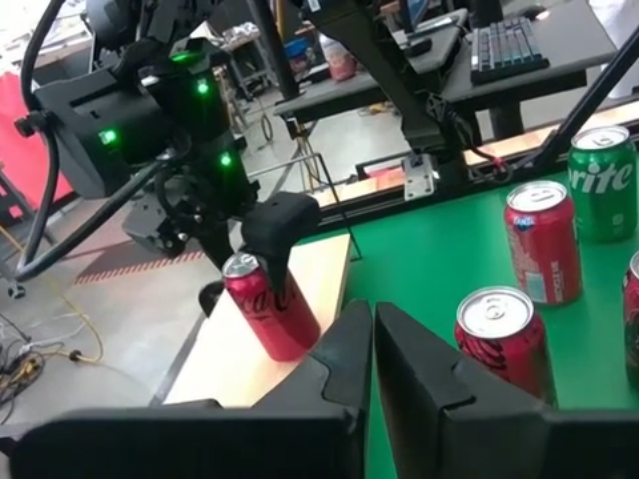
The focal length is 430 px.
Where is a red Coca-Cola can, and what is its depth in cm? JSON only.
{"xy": [277, 310], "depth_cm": 43.2}
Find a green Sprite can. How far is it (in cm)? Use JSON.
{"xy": [602, 157], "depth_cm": 45.3}
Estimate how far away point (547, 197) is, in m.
0.413
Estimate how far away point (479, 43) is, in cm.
111.6
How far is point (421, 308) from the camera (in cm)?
53.4
